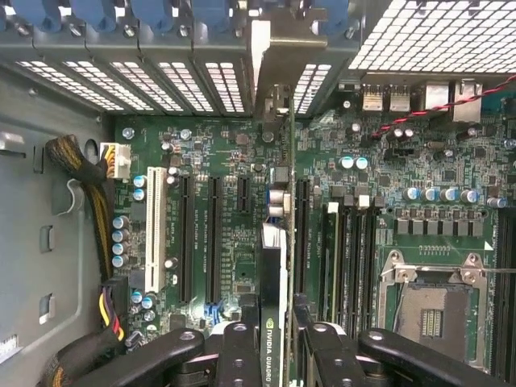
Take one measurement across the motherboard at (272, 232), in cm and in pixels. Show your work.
Physical span ~ 26.9 cm
Edge pixels: (114, 227), (496, 241)
Span in pixels = sqrt((496 - 114)**2 + (241 - 227)**2) = 382 px
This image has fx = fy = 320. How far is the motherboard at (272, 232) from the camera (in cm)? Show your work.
Distance = focal length * physical span / span in pixels = 320 * 26.9 / 382 = 22.5 cm
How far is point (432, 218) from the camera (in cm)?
22.2
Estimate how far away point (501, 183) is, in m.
0.22
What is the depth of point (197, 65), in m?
0.13
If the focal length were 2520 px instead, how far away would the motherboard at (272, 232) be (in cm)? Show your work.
Distance = focal length * physical span / span in pixels = 2520 * 26.9 / 382 = 177.5 cm
